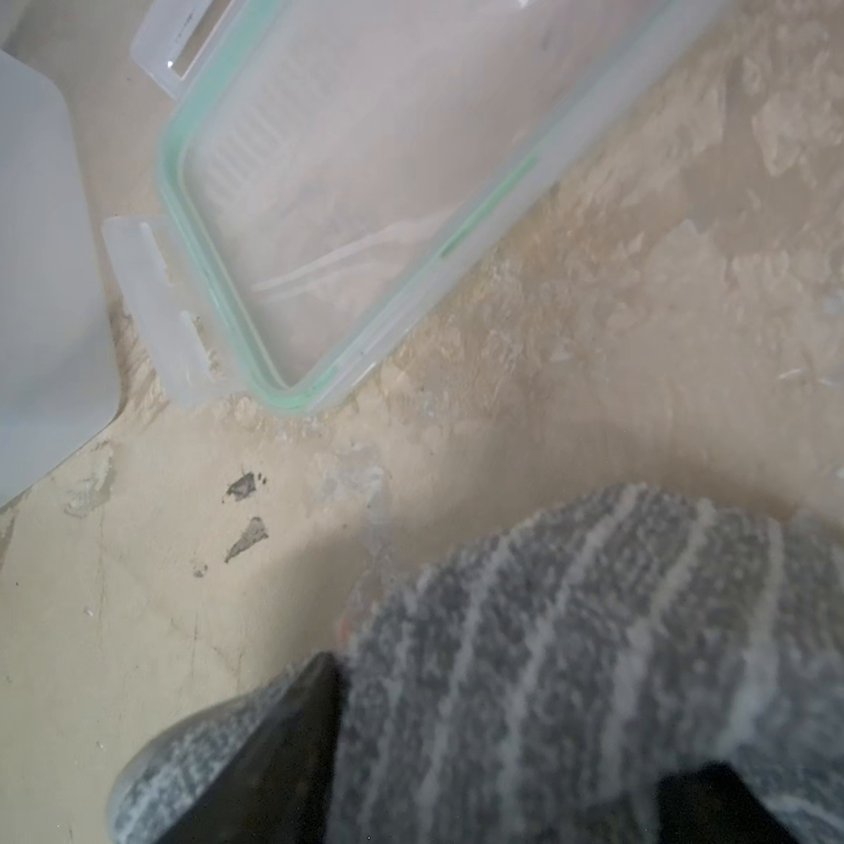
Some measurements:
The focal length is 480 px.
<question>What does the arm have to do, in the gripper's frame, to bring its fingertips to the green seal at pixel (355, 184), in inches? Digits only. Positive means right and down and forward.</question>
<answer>-1.7, -3.2, +4.7</answer>
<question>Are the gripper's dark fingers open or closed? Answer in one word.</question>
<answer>Open</answer>
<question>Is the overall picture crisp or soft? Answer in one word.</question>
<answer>Soft</answer>
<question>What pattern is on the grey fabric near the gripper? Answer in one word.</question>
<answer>Stripes</answer>
